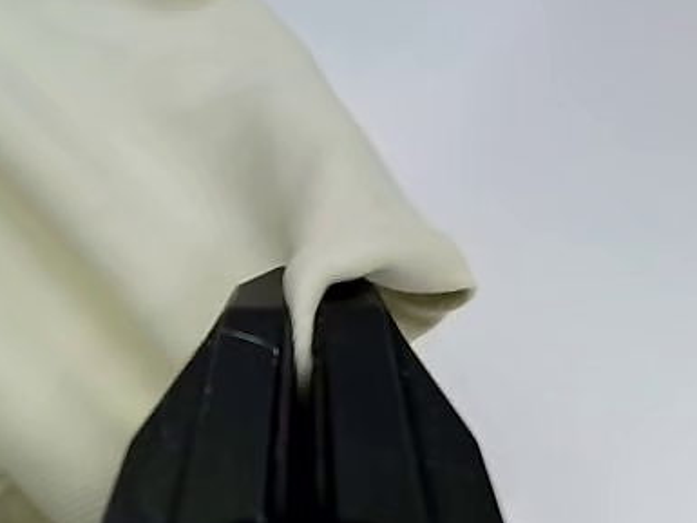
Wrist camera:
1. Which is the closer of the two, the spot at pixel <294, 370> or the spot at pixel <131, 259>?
the spot at pixel <294, 370>
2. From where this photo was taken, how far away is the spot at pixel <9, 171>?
approximately 11.7 cm
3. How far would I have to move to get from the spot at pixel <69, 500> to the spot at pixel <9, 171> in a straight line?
approximately 7.4 cm
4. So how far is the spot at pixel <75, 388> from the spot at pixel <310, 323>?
approximately 4.5 cm
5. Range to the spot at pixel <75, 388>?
approximately 9.0 cm
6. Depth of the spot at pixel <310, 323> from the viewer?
approximately 7.6 cm
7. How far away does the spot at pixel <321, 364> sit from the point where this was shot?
approximately 6.8 cm
